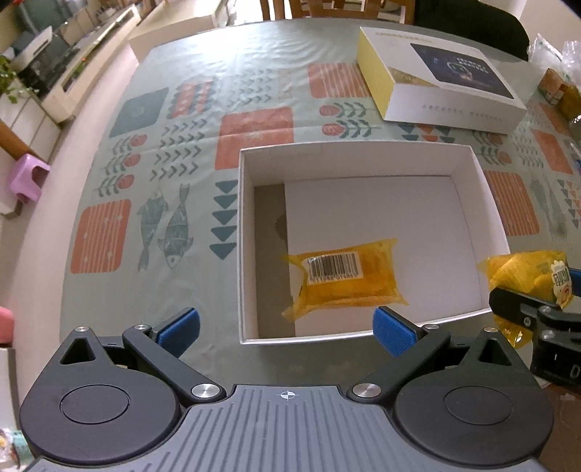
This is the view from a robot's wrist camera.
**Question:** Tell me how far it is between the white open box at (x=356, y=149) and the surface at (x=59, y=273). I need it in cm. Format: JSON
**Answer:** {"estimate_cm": 167.0}

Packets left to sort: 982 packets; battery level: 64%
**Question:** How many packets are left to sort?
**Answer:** There are 982 packets left to sort.

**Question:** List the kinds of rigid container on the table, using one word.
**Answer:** Boxes

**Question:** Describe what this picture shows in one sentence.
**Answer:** A black gripper with blue pads is over a patterned tablecloth, where an open white box holds an orange-yellow packet and another packet is near the right edge.

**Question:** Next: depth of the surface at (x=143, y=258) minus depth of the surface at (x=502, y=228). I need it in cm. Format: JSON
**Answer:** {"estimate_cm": 8.9}

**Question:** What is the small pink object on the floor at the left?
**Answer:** A small plastic stool

